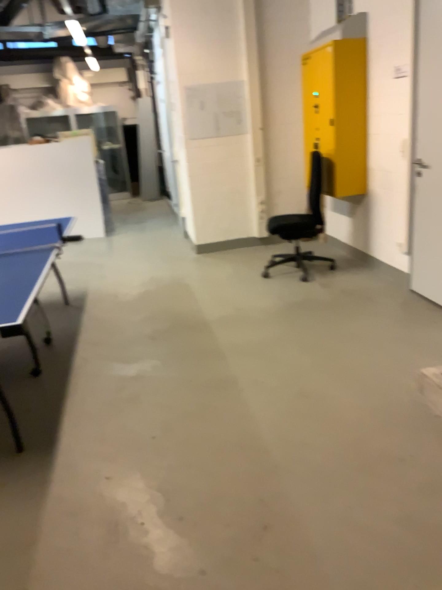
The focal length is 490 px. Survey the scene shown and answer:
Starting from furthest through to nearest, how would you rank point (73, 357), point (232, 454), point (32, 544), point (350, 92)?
point (350, 92)
point (73, 357)
point (232, 454)
point (32, 544)

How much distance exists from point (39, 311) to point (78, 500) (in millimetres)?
2040

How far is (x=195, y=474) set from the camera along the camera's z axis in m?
2.14

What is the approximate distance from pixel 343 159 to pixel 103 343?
8.65 feet

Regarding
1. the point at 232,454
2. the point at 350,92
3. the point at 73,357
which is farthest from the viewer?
the point at 350,92

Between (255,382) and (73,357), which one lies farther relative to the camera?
(73,357)

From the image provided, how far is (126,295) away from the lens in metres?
4.51

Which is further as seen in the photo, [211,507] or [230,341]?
[230,341]

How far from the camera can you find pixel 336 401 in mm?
2588

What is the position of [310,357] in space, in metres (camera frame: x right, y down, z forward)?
(0.57, 0.43, 3.09)

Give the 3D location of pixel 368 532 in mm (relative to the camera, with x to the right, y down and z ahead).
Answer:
(530, 870, 1764)

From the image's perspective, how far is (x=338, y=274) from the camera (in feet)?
14.8

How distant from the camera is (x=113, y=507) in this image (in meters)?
2.00

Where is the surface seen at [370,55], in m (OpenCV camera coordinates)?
(1.26, -1.95, 4.13)

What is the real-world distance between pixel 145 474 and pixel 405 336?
195 centimetres

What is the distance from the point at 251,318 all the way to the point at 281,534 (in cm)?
209

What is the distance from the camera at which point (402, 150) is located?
381 cm

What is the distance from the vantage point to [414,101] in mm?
3561

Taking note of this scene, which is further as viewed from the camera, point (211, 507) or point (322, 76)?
point (322, 76)

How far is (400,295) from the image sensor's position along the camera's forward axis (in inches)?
154

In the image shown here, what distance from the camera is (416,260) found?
3.72m

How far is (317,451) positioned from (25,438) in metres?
1.46

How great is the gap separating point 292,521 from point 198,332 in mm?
1901
